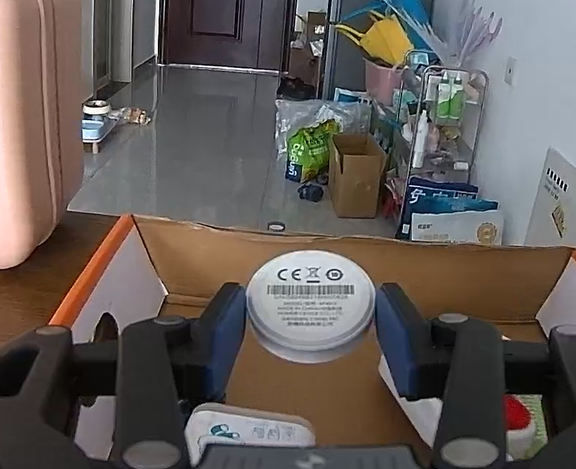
Operator: What's the camera depth reading for the spot at pixel (264, 8), in cm?
Robot: 428 centimetres.
Operator: What's the camera depth reading for the spot at pixel (407, 368), in cm?
Robot: 10 centimetres.
Operator: What's the camera depth reading for the spot at pixel (285, 423), in cm?
Robot: 25 centimetres.
Operator: What's the camera depth reading for the spot at pixel (187, 71), in cm?
Robot: 438 centimetres.
Operator: What's the camera depth reading for the spot at pixel (311, 229), in cm?
Robot: 216 centimetres.
